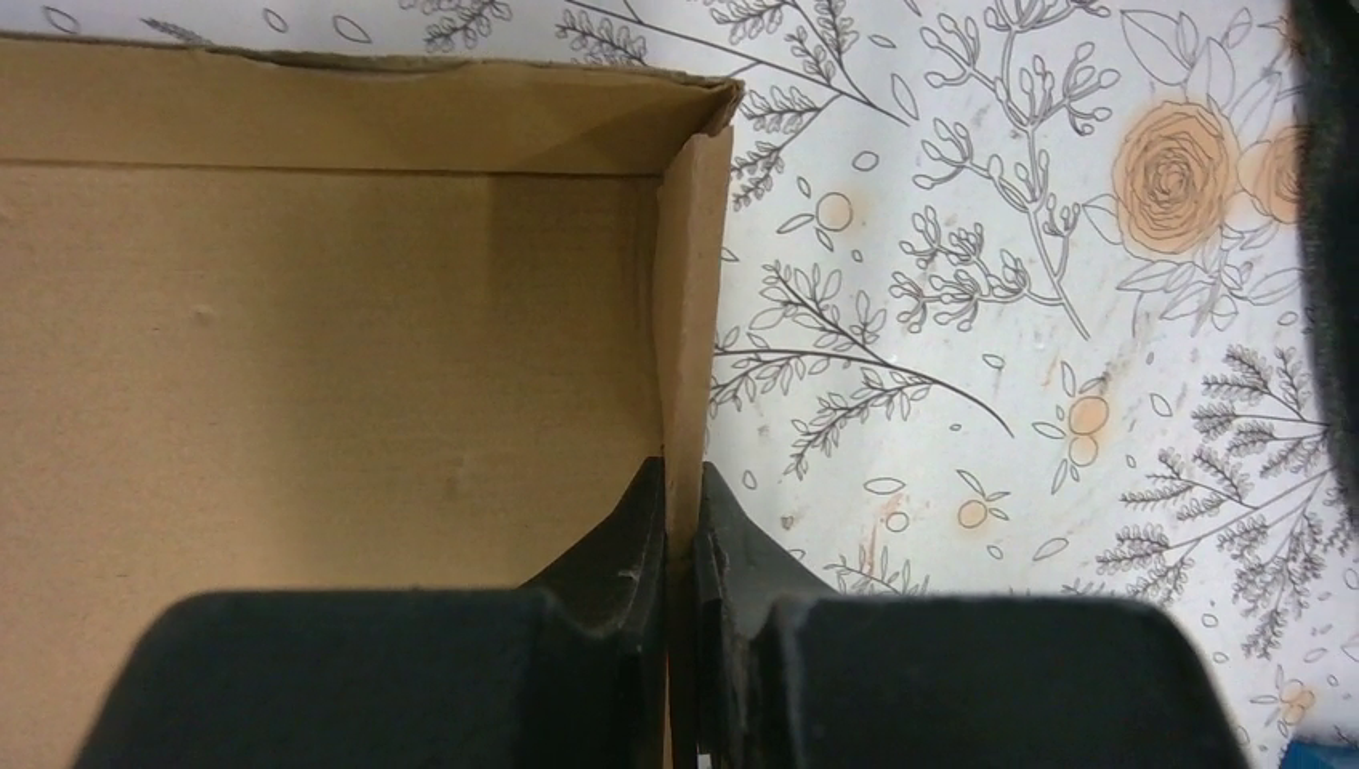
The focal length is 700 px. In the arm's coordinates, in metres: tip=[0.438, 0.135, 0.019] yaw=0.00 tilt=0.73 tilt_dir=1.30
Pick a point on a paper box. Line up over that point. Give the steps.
Paper box: at (361, 260)
Going straight down, the gripper lands at: (666, 456)
Error right in the picture ≈ -0.064 m
Error up in the picture ≈ 0.046 m
Picture right, in the arm's axes = (cos(yaw), sin(yaw)) = (cos(0.00), sin(0.00)) = (1.000, 0.000)
Picture up, in the arm's axes = (-sin(yaw), cos(yaw)) = (0.000, 1.000)
Move = error right · picture right + error up · picture up = -0.064 · (1.000, 0.000) + 0.046 · (0.000, 1.000) = (-0.064, 0.046) m
New position = tip + move = (0.438, 0.135) + (-0.064, 0.046) = (0.374, 0.181) m
Length of the move = √((-0.064)² + 0.046²) = 0.079 m
Lined up before the move (within 0.02 m)? 0.079 ≥ 0.02, so no
